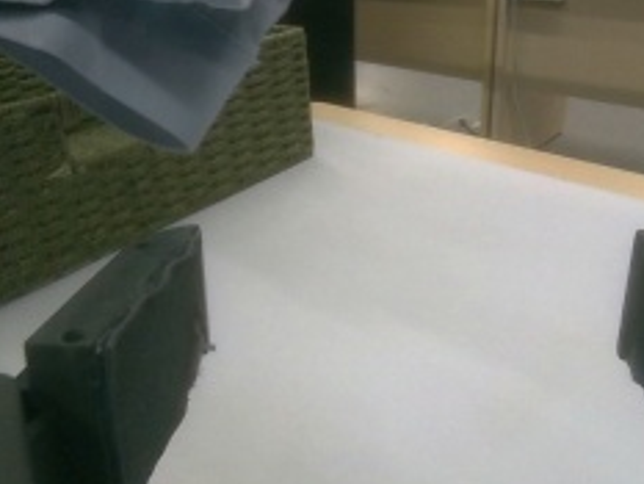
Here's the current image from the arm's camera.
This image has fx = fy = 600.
<question>how far is pixel column 153, row 324 from pixel column 498, row 261 in real life
[cm] Digits only.</question>
<answer>34.9</answer>
<question>how far is pixel column 26, row 4 from pixel column 239, row 136 in real life
[cm] Digits only.</question>
<answer>26.1</answer>
<question>how far is pixel column 526, row 308 from pixel column 338, row 369 in real life
[cm] Digits only.</question>
<answer>12.1</answer>
<question>How far into the scene is pixel column 239, row 136, counting from the camera in cm? Digits only.</question>
<answer>50.0</answer>
<question>Checking: how far is pixel column 338, row 369 from my camera right now in cm? Digits only.</question>
<answer>32.1</answer>
<question>Compared with pixel column 498, row 261, is pixel column 573, row 106 farther from the camera?</question>
<answer>Yes.</answer>
